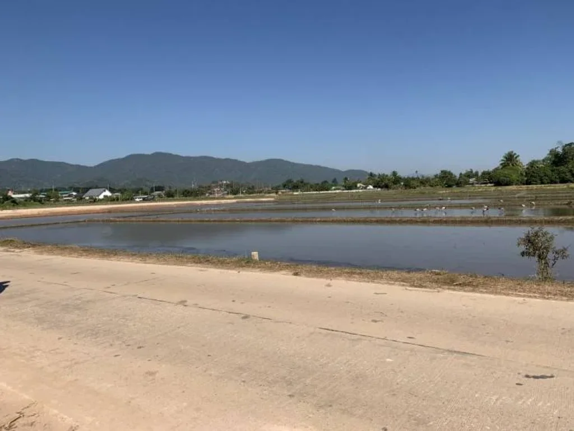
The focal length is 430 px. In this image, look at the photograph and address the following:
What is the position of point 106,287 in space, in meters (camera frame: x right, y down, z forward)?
(-3.34, 1.33, 8.03)

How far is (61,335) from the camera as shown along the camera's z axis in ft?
17.3

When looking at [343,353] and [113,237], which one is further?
[113,237]

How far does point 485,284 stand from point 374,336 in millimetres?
3221

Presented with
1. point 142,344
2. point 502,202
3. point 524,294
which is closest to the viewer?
point 142,344

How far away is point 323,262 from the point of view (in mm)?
13703

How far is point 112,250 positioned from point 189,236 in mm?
9773

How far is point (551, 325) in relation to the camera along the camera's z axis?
4.65 metres

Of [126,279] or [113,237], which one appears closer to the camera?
[126,279]

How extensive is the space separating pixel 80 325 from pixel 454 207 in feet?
116

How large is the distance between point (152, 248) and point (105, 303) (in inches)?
517

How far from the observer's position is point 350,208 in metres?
42.4

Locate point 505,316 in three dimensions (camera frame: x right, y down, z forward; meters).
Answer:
(2.55, 1.18, 5.04)

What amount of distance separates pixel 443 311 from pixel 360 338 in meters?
1.42

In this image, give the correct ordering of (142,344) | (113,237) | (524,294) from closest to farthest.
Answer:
(142,344) → (524,294) → (113,237)

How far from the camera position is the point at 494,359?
3.86 m

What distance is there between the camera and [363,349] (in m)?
4.25

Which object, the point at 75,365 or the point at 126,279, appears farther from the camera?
the point at 126,279

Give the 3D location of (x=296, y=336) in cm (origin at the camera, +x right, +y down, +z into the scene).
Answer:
(10, 133, 475)

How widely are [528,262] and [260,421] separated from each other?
11.6 meters

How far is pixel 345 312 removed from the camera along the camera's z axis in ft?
18.2

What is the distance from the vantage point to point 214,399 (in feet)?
11.4

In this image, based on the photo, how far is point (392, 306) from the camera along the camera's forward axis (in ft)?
18.8
